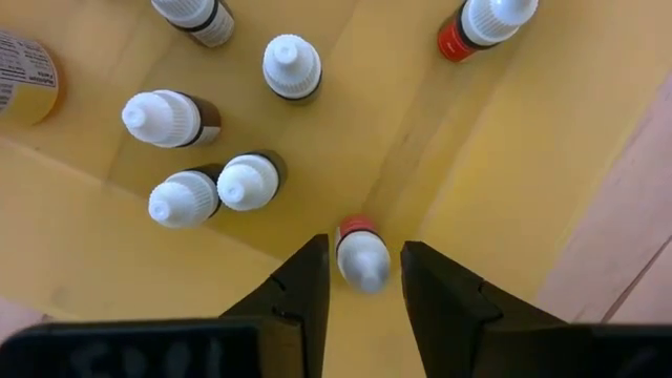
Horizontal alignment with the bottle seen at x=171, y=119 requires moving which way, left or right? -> left
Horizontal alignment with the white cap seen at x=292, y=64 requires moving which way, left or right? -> left
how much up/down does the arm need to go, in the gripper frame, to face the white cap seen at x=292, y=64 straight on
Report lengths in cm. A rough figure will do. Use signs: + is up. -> 6
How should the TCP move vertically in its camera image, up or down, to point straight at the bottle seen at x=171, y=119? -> up
